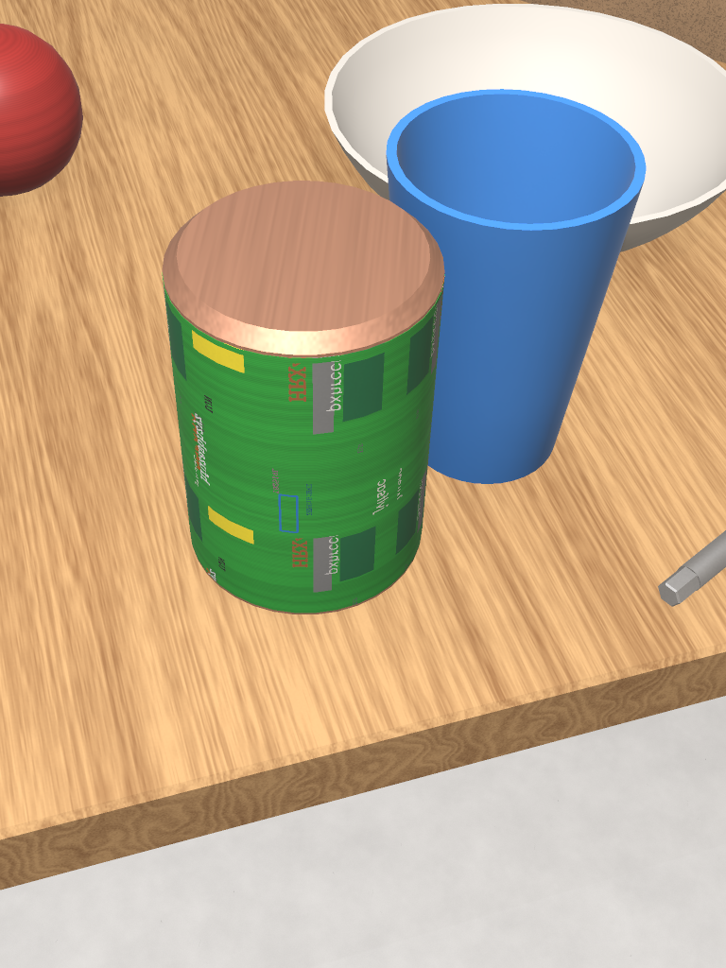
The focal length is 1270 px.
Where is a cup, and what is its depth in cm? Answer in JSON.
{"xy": [513, 271], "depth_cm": 35.3}
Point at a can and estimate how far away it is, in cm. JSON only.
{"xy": [304, 389], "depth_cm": 31.7}
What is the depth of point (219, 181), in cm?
55.0
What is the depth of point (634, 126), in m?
0.561
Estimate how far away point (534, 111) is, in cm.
39.3
